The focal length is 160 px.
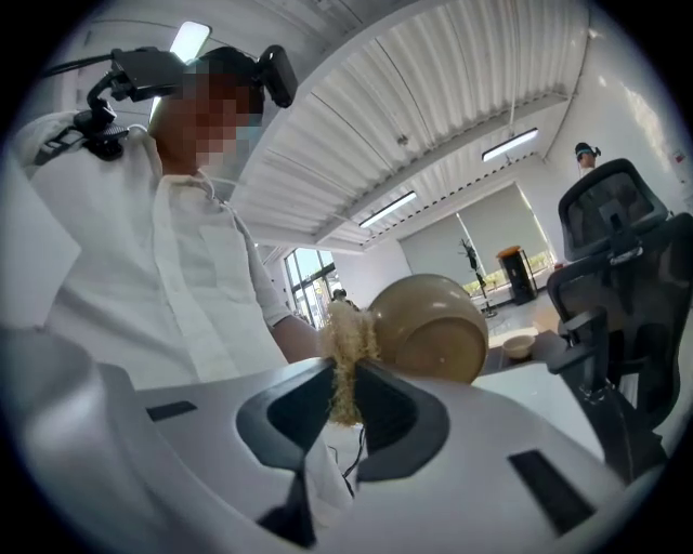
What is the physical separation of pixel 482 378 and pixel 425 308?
577 millimetres

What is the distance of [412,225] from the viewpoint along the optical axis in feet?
13.181

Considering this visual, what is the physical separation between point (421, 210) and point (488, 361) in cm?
416.0

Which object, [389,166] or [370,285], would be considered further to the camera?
[370,285]

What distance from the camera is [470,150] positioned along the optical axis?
2003 mm

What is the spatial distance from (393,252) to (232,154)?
4.048 m

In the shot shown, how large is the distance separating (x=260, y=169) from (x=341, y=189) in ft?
4.161

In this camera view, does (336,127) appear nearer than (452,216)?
Yes

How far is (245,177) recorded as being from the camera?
4.699ft

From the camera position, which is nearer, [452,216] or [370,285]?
[452,216]

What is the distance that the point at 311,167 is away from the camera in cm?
182.4

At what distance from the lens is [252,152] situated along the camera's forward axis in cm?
118.5

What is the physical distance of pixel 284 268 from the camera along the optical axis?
511.0 centimetres

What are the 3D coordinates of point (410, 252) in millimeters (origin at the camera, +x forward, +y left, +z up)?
(4197, -1634, 669)

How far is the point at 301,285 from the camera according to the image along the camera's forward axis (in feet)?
16.813

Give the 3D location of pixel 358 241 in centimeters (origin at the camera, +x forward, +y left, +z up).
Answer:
(477.4, -27.1, 106.3)

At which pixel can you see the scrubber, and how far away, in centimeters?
(344, 368), 10.2 centimeters

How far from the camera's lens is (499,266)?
291.4 cm
